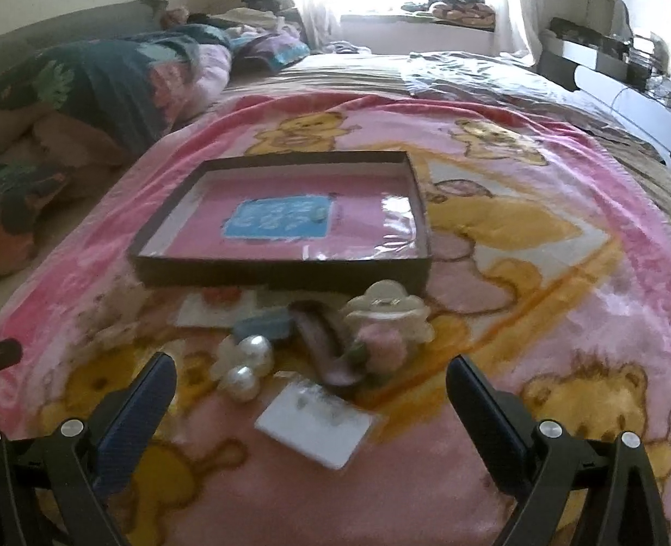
Which has more distance from the camera: the surface at (425,466) or the surface at (373,274)?
(A) the surface at (373,274)
(B) the surface at (425,466)
(A)
Which one is farther, camera-wise: the surface at (168,182) or the surface at (332,201)?
(A) the surface at (168,182)
(B) the surface at (332,201)
(A)
Depth estimate for the surface at (218,31), please.
(A) 1431mm
(B) 961mm
(B)
So is the surface at (559,389) further from the camera than 86mm, would you say?
(A) Yes
(B) No
(A)
Quick check: how far is the surface at (425,466) from the surface at (218,31)?
(A) 675mm
(B) 1379mm
(B)
Along the viewing direction, how far away is the surface at (250,344)?
(A) 220mm
(B) 123mm
(A)
